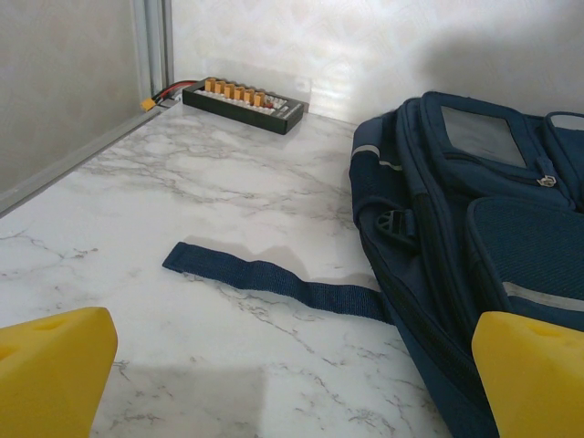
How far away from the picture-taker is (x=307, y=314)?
0.231m

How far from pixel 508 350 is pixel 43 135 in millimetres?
418

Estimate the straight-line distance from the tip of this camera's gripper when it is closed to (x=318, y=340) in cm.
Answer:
13.1

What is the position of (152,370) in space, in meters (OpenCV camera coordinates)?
(-0.073, 0.081, 0.187)

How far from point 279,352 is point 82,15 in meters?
0.392

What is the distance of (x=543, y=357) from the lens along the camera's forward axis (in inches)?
2.76

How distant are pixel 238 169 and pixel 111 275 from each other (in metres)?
0.163

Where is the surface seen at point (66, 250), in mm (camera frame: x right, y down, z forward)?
(-153, 22, 241)

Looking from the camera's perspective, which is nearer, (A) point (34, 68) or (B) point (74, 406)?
(B) point (74, 406)

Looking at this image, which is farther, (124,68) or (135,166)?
(124,68)

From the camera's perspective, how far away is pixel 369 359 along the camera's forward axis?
212 millimetres

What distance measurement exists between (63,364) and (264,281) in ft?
0.558

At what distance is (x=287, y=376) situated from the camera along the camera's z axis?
0.196m

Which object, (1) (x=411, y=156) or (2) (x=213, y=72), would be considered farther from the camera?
(2) (x=213, y=72)

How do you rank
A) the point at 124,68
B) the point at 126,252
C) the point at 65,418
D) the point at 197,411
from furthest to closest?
the point at 124,68, the point at 126,252, the point at 197,411, the point at 65,418

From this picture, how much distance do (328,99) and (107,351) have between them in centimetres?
44.3

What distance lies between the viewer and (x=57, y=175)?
307 mm

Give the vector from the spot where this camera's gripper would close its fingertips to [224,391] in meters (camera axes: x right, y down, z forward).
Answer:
(-0.035, 0.061, 0.089)

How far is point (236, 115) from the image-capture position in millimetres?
436

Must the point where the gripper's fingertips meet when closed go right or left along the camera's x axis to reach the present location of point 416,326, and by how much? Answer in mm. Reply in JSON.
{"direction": "right", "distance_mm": 68}

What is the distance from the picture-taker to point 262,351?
0.673 feet

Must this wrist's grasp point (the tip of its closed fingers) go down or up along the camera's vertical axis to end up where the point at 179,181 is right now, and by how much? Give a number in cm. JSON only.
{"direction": "up", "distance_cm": 6.3}

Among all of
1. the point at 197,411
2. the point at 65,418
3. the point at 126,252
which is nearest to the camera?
the point at 65,418

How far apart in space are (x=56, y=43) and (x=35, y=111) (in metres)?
0.071

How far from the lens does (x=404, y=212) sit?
26.3 cm

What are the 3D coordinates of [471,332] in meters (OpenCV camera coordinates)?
(0.090, 0.058, 0.177)

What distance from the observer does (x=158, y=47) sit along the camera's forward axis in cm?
47.6
